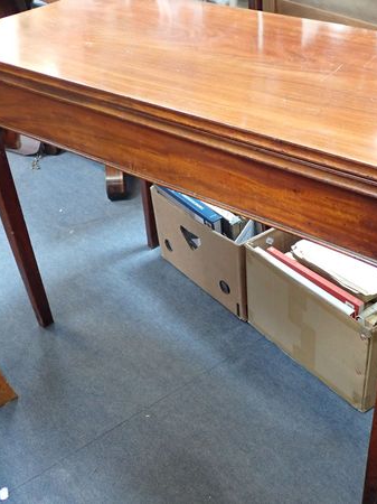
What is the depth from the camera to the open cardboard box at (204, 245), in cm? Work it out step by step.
Edge pixels: (152, 186), (246, 319)
Actual size across the line of sight ≈ 45.3 cm
Size in the image = √((246 - 152)² + (319 - 186)²) = 163 px
Focal length ≈ 600 px
Depth = focal length · actual size / size in the image = 600 · 45.3 / 163 = 166.7 cm
